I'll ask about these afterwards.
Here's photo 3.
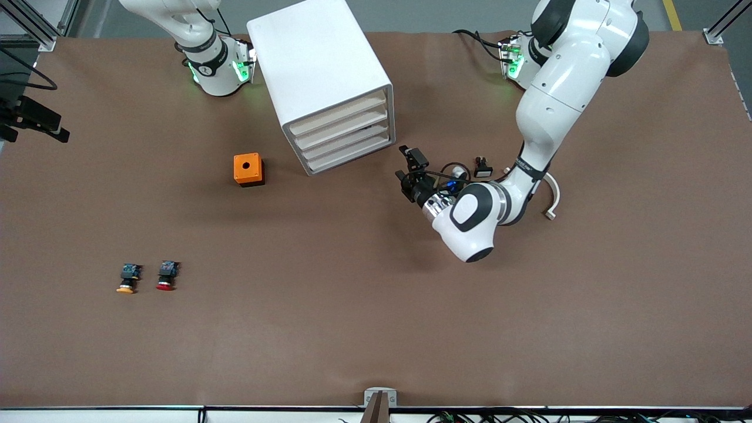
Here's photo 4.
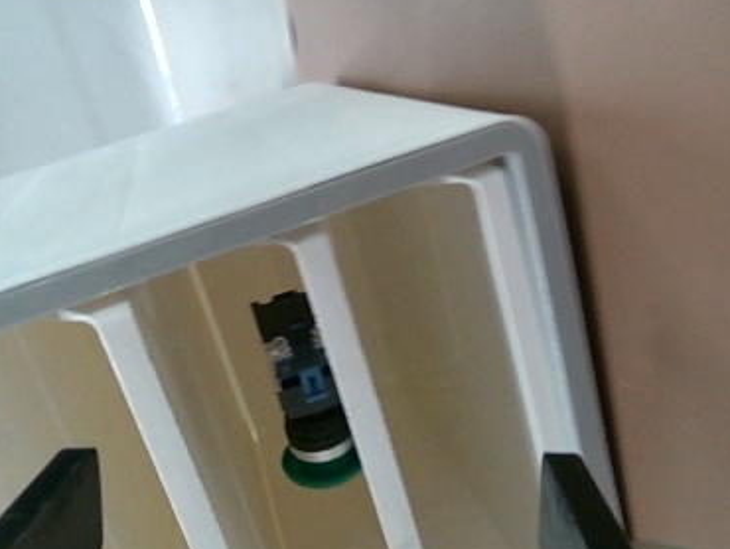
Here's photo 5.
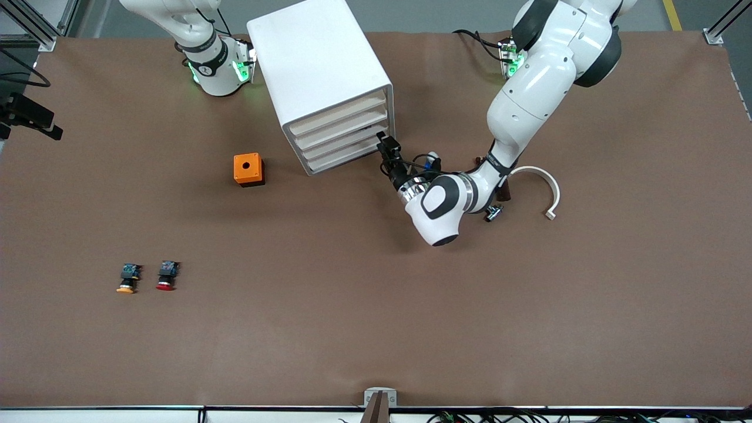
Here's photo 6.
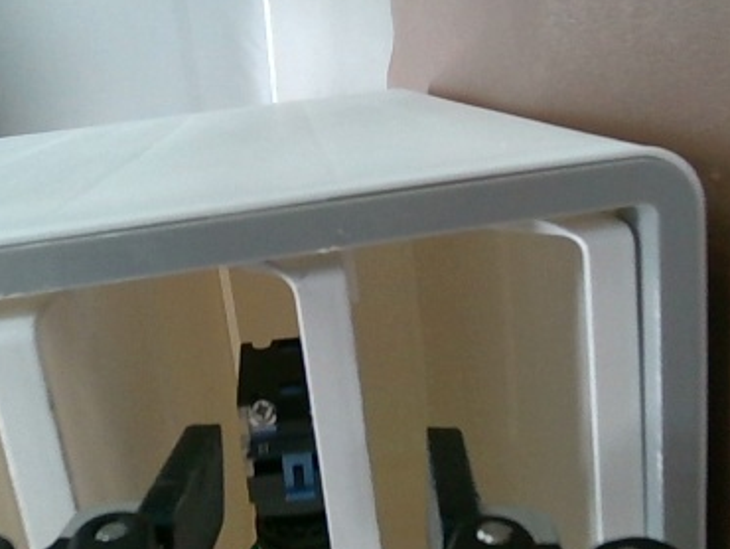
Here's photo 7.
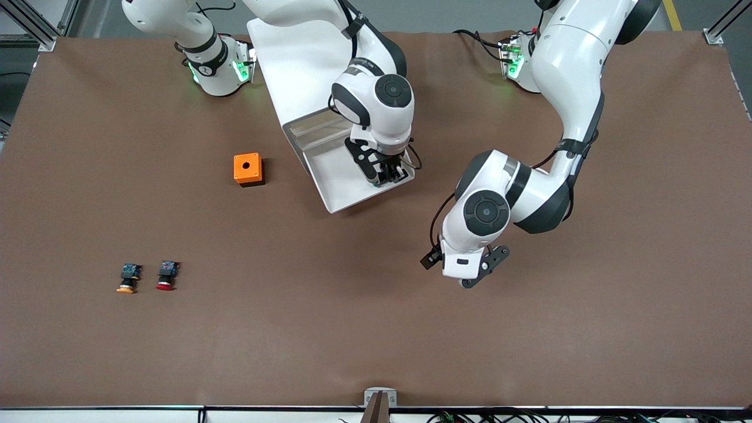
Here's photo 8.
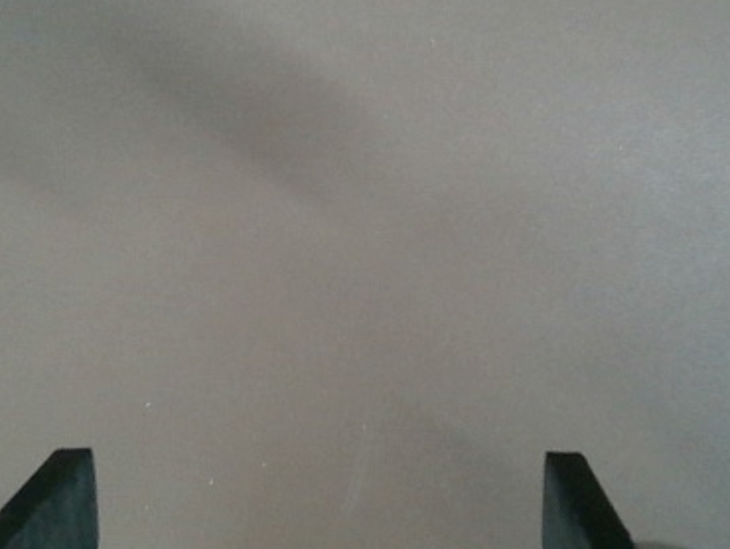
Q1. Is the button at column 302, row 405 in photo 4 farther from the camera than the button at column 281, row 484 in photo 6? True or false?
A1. true

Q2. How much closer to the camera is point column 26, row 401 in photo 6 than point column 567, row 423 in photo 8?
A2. 14.4 centimeters

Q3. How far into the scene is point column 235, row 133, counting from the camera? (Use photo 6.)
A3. 31.4 centimeters

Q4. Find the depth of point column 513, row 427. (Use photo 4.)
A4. 32.4 centimeters

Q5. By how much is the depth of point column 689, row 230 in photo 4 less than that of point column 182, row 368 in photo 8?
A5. 9.5 centimeters

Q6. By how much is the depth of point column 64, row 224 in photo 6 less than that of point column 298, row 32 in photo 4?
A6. 47.9 centimeters

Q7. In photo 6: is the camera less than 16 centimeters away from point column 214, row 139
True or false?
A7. false

